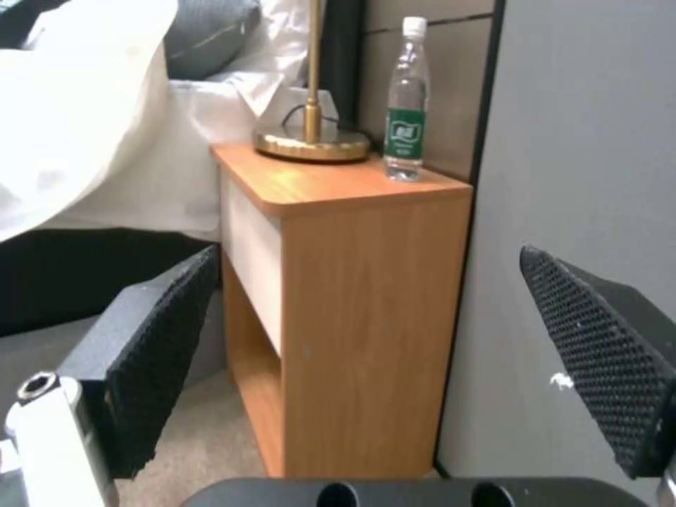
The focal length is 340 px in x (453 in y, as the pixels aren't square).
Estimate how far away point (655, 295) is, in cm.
34.1
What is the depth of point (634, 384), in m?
0.076
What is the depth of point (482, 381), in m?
0.548
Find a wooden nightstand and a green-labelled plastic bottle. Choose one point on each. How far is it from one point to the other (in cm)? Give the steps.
Wooden nightstand: pixel (353, 282), depth ≈ 47.8 cm
Green-labelled plastic bottle: pixel (405, 106), depth ≈ 49.1 cm
Gap across the image ≈ 20.2 cm
Depth gap = 49.1 - 47.8 = 1.3 cm
Straight-line distance = sqrt(gap across the image^2 + depth gap^2) = sqrt(20.2^2 + 1.3^2) = 20.2 cm
